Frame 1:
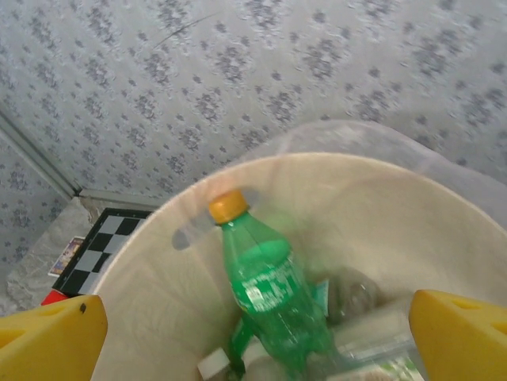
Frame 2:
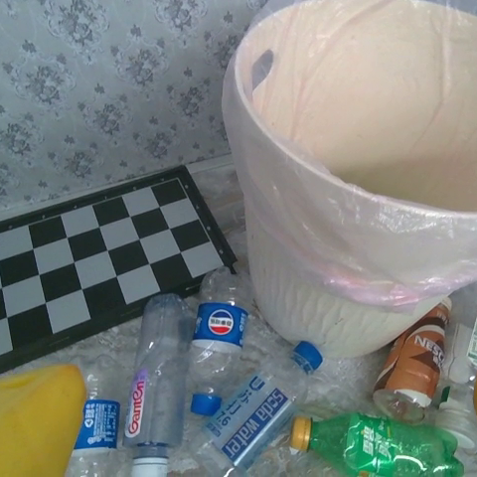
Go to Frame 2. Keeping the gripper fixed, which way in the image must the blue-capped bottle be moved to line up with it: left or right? right
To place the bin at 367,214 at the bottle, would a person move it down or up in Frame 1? down
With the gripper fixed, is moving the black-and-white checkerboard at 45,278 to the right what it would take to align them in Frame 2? yes
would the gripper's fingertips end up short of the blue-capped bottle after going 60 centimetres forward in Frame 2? no
